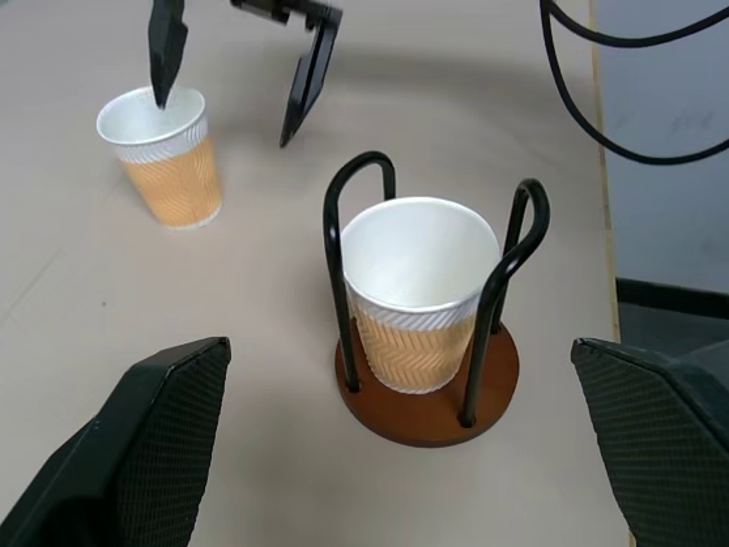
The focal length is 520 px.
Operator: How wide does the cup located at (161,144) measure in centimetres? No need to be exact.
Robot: 6 centimeters
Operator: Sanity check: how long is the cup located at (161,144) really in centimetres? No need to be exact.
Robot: 10 centimeters
